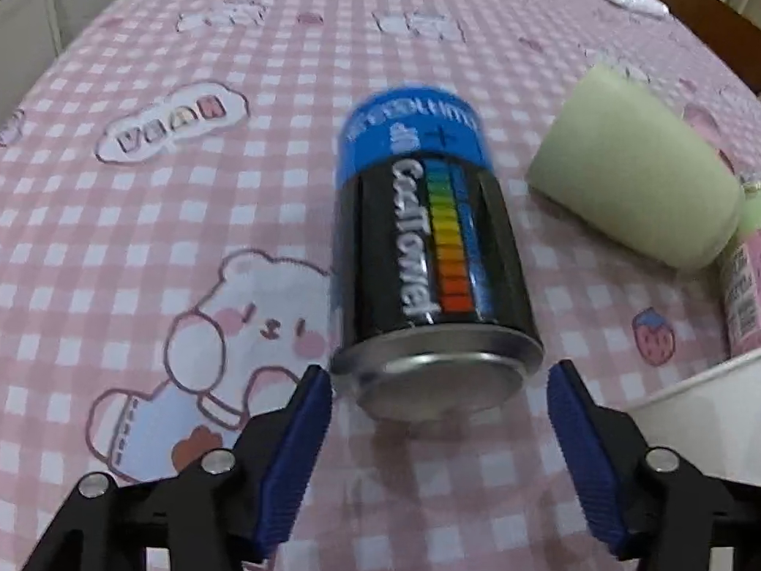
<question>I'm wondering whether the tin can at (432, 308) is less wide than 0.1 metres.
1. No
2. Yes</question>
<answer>2. Yes</answer>
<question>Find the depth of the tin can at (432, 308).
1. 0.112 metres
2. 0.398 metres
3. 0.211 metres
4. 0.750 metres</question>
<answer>1. 0.112 metres</answer>
